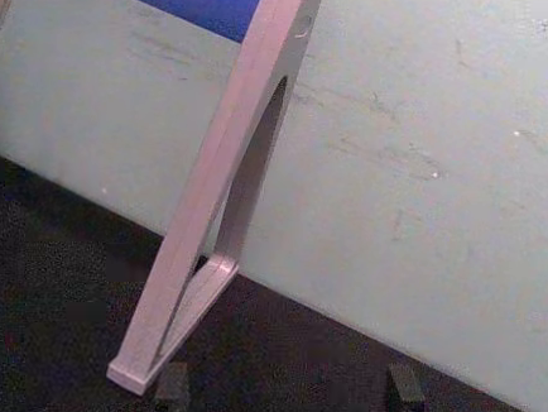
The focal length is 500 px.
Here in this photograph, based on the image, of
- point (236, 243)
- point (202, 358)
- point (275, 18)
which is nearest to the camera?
point (275, 18)

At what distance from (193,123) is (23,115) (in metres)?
0.173

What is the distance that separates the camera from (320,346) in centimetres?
39.0

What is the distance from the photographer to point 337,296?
17.02 inches

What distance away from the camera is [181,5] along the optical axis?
268mm

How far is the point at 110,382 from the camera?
0.289m

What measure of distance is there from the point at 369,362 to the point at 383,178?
146 mm

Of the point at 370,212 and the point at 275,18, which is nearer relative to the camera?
the point at 275,18

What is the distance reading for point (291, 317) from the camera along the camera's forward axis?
1.348ft

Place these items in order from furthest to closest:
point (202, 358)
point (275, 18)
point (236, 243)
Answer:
point (236, 243)
point (202, 358)
point (275, 18)

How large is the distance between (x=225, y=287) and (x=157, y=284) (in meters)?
0.129

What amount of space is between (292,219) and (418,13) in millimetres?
184

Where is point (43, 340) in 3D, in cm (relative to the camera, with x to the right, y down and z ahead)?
(-14.1, 8.3, 29.9)

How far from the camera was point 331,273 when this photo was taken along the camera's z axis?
0.428 m

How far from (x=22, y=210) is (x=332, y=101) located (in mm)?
271

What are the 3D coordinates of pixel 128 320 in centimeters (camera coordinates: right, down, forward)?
(-10.1, 8.0, 34.1)

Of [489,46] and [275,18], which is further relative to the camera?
[489,46]

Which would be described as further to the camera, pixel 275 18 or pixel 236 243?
pixel 236 243

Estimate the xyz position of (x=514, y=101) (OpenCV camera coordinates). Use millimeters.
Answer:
(171, -74, 357)

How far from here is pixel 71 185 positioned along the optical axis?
47.4 centimetres

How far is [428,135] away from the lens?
1.237 feet

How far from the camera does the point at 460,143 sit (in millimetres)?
373

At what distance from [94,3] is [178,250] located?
0.257 metres
